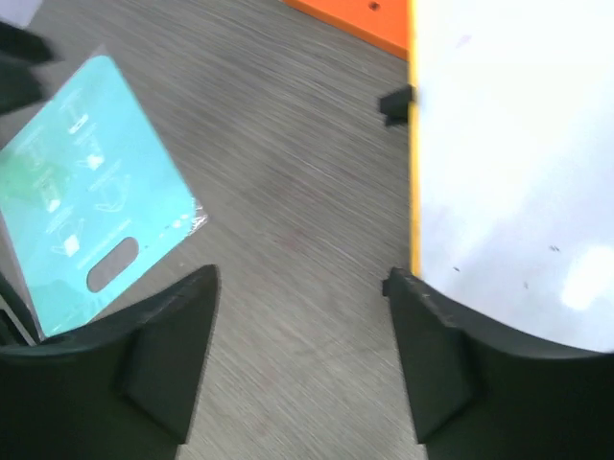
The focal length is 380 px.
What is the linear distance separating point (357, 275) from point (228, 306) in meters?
0.130

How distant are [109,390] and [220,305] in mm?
303

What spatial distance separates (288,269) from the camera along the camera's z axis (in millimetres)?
348

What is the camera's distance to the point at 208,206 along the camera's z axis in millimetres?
390

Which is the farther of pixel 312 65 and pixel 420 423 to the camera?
pixel 312 65

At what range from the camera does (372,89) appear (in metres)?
0.348

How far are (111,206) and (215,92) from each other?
0.180 m

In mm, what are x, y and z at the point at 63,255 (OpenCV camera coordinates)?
(-298, 31, 453)

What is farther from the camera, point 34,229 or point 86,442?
point 34,229

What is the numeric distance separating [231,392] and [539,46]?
0.363 metres

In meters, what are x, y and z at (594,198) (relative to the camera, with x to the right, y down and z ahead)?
(0.156, -0.017, 0.203)

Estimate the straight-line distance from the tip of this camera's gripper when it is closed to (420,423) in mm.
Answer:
67

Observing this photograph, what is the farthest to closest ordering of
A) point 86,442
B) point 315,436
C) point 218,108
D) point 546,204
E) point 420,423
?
point 218,108 → point 315,436 → point 546,204 → point 420,423 → point 86,442

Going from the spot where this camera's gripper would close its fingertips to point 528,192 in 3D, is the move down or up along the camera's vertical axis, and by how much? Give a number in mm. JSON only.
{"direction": "up", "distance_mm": 41}

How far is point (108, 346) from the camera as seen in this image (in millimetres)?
70

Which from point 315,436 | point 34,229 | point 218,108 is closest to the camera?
point 315,436

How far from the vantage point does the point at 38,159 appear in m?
0.499

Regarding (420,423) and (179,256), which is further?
(179,256)

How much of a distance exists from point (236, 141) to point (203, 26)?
158 mm

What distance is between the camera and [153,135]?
43.3 centimetres

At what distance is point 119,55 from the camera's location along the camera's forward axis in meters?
0.477

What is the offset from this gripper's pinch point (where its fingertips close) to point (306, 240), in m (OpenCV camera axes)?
(0.001, -0.008, 0.197)

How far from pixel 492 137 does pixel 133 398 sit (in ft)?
0.828

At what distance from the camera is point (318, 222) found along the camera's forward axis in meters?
0.345

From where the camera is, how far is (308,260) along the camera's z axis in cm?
34.2

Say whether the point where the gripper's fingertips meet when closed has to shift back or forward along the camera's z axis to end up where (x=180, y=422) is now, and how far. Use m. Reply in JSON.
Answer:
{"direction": "back", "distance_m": 0.040}

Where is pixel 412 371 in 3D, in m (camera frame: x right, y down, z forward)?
(0.032, 0.044, 0.115)
